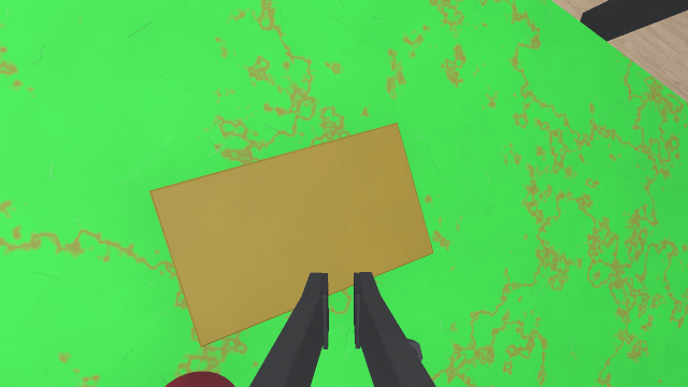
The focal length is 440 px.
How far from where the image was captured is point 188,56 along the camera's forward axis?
226mm

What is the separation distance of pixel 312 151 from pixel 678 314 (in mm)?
333

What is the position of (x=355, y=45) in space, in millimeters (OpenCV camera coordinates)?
(7, -87, 258)

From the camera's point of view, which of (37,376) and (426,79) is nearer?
(37,376)

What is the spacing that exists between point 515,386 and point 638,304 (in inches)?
4.90

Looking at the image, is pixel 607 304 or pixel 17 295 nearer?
pixel 17 295

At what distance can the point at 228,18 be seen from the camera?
233 millimetres

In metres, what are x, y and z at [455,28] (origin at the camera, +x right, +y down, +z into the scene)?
(0.072, -0.106, 0.282)

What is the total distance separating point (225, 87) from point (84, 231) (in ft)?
0.323

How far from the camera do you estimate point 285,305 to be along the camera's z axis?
20.6 centimetres

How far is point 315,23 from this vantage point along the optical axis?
250 mm

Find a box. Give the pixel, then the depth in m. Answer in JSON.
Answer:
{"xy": [290, 228], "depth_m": 0.208}

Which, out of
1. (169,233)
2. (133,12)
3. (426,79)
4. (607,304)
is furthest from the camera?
(607,304)

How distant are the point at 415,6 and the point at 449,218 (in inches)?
5.28

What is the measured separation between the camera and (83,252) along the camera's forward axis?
20.8 cm

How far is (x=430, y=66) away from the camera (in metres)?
0.275

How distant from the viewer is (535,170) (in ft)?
0.990

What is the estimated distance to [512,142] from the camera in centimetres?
29.6
